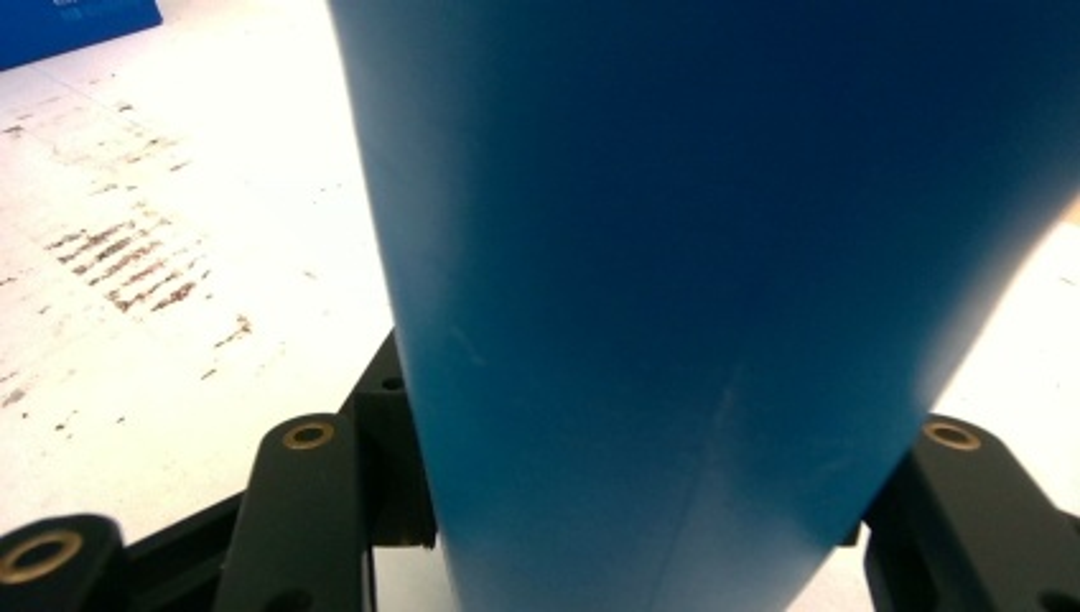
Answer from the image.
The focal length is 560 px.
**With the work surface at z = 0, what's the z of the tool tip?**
66 millimeters

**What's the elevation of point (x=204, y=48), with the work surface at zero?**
0 millimeters

